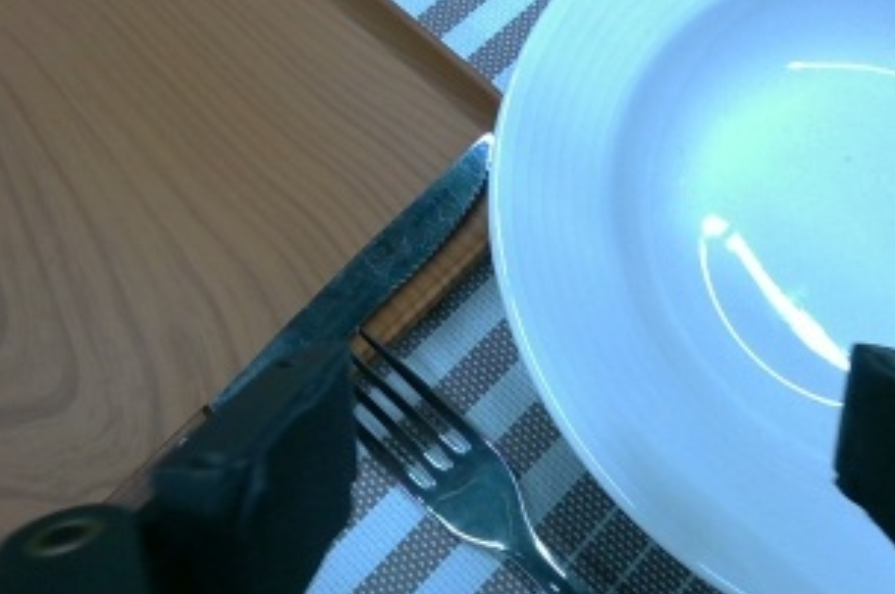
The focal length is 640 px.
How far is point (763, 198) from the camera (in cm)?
18.1
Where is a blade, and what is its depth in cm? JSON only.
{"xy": [395, 254], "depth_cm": 17.4}
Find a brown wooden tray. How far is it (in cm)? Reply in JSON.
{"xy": [184, 136], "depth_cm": 18.7}
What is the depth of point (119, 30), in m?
0.196
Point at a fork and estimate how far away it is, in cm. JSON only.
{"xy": [431, 448], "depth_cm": 16.8}
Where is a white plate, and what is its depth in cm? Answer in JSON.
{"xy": [816, 169], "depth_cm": 18.4}
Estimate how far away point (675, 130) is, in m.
0.178
